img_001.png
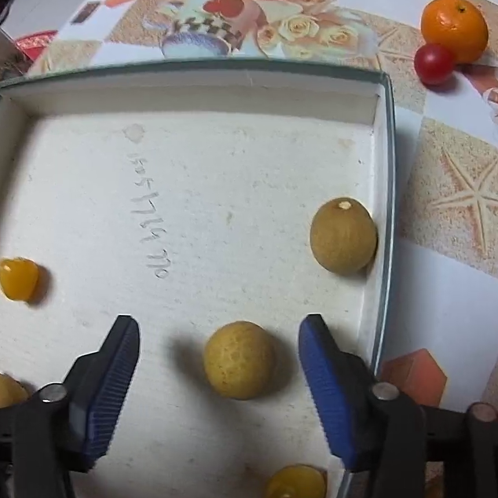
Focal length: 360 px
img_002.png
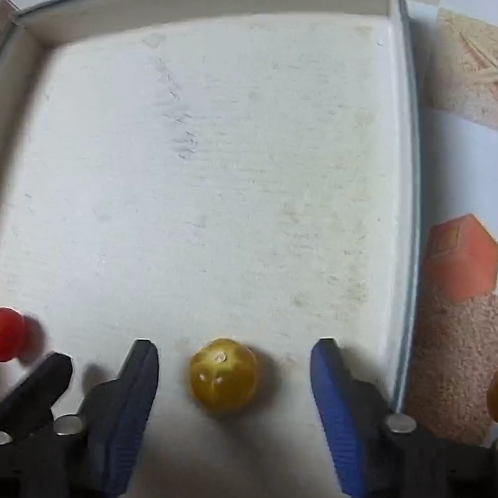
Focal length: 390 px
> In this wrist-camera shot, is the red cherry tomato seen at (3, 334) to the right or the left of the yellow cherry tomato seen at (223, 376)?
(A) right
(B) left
(B)
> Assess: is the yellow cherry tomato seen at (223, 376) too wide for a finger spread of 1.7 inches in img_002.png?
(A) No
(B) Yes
(A)
